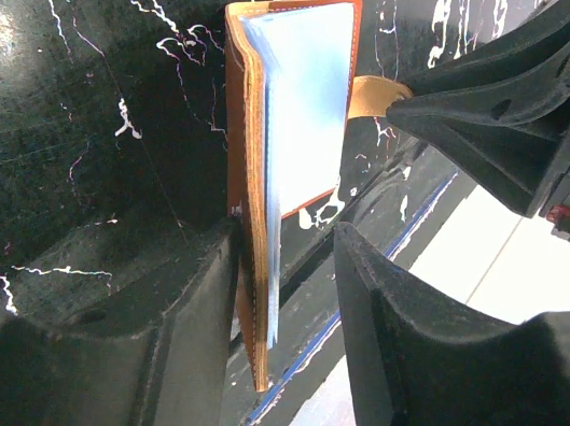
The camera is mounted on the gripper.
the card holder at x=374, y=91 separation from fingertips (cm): 11
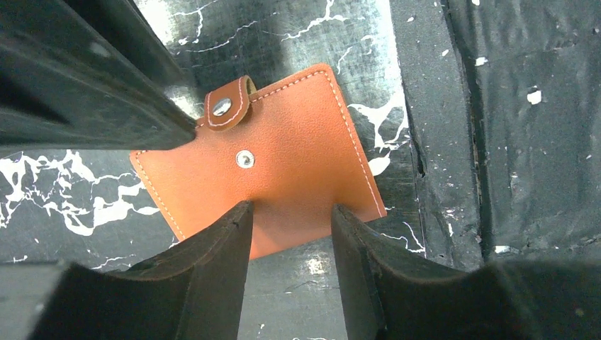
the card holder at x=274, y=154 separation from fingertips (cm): 3
